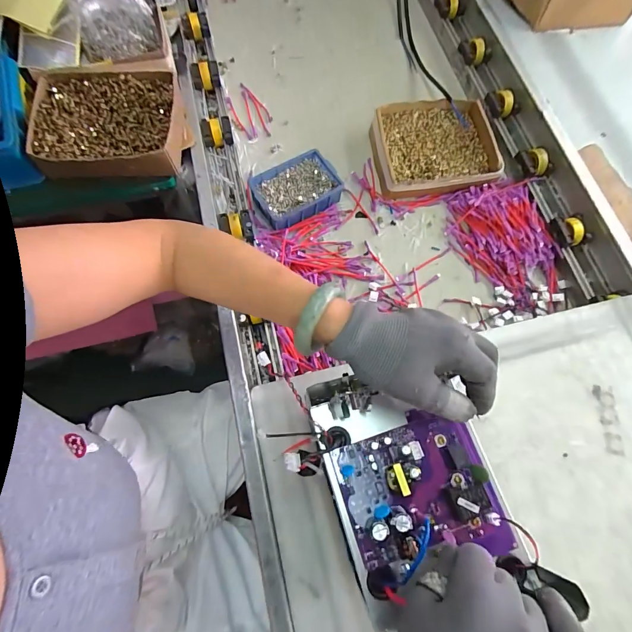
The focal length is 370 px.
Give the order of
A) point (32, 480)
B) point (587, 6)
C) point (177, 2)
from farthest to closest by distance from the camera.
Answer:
point (177, 2), point (587, 6), point (32, 480)

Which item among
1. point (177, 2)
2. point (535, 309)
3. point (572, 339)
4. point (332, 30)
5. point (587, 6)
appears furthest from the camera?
point (332, 30)

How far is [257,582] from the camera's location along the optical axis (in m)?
0.569

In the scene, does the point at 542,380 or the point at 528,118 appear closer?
the point at 542,380

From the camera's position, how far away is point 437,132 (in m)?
0.735

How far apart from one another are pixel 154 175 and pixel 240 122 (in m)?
0.266

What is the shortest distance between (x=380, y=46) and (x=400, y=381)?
88.7 centimetres

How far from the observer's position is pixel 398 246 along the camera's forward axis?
67.7 centimetres

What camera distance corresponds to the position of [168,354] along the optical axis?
1255 millimetres

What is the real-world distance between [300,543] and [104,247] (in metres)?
0.394

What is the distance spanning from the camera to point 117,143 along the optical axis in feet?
1.954

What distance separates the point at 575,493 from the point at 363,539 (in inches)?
12.75

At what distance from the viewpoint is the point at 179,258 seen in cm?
35.1

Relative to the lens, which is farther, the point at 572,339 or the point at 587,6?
the point at 587,6

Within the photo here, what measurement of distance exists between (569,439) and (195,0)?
1202mm

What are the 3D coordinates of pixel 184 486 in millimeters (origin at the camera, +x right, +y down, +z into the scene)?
(-186, 240, 522)

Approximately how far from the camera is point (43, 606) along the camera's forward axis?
0.218 metres

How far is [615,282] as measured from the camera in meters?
0.604

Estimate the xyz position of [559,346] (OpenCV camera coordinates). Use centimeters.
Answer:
(35.0, 4.4, 53.2)

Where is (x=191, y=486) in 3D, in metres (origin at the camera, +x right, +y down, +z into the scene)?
(-0.178, 0.245, 0.529)

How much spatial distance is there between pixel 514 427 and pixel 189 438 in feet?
1.529

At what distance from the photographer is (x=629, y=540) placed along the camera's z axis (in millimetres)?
447

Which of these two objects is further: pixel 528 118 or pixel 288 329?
pixel 528 118
